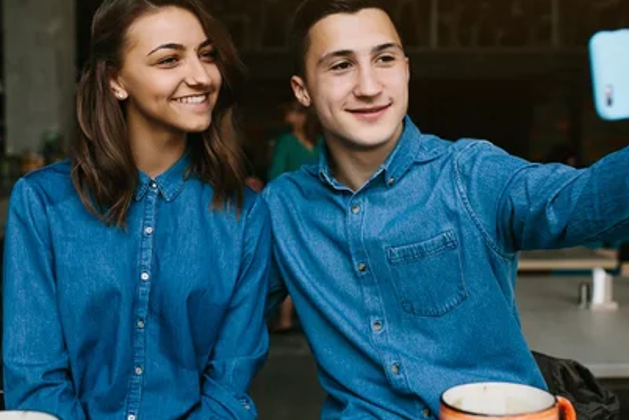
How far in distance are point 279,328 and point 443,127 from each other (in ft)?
26.7

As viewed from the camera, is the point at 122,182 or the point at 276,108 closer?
the point at 122,182

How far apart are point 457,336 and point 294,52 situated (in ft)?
2.09

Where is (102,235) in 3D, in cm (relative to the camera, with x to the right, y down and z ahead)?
(-38, 5, 171)

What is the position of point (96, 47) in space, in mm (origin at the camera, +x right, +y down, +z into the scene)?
(-422, -314, 1824)

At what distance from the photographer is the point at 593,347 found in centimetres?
264

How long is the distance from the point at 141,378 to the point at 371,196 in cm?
52

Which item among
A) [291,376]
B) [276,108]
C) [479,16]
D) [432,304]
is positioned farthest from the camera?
[276,108]

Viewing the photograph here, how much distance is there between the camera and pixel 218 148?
1.84 m

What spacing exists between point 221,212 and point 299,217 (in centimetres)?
15

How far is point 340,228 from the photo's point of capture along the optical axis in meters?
1.71

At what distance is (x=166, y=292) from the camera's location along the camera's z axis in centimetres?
169

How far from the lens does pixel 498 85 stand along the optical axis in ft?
45.9

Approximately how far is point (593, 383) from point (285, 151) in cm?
498

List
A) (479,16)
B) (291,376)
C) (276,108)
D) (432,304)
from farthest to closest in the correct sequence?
(276,108) → (479,16) → (291,376) → (432,304)

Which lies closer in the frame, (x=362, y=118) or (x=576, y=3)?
(x=362, y=118)

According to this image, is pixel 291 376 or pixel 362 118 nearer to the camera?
pixel 362 118

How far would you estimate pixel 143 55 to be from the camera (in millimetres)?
1761

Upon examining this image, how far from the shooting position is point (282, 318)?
258 inches

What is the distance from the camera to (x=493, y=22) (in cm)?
1230

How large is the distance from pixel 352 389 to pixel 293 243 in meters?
0.29

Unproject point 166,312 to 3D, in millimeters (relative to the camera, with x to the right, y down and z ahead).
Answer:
(-264, 183, 1694)

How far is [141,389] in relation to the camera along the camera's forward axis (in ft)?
5.51
